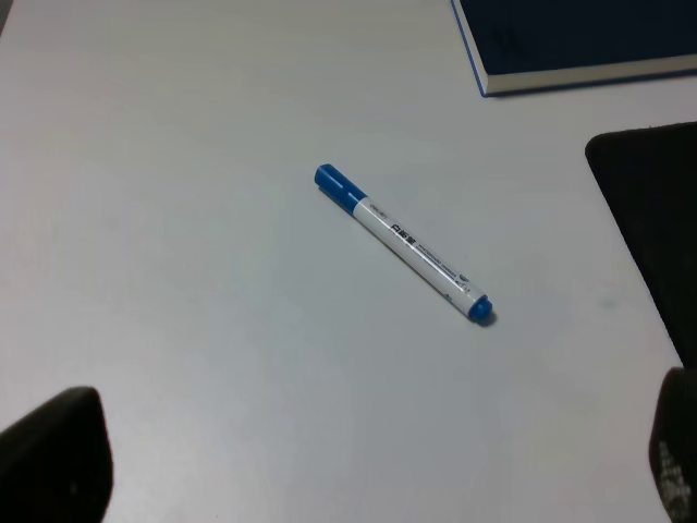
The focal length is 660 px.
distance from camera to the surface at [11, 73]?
18.4 inches
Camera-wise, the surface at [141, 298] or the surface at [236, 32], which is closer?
The surface at [141, 298]
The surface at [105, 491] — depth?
4.9 inches
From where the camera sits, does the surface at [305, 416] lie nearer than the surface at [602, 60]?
Yep
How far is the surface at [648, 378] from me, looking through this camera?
14.1 inches
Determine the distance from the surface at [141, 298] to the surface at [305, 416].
4.6 inches
